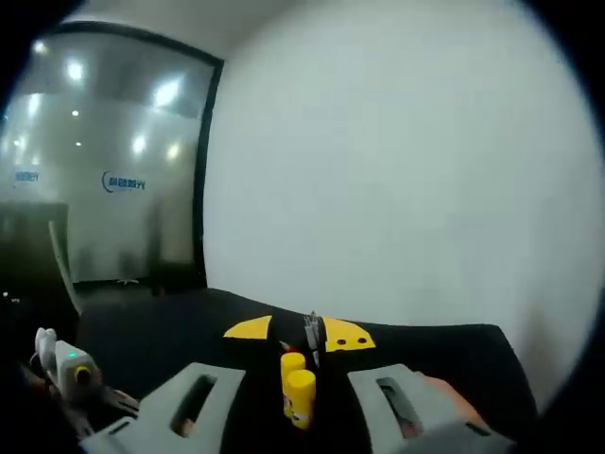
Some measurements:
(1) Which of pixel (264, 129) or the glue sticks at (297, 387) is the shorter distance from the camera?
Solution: glue sticks at (297, 387)
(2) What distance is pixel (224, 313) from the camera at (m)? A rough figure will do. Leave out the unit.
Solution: 0.59
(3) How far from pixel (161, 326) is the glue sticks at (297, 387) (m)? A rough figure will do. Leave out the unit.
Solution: 0.50
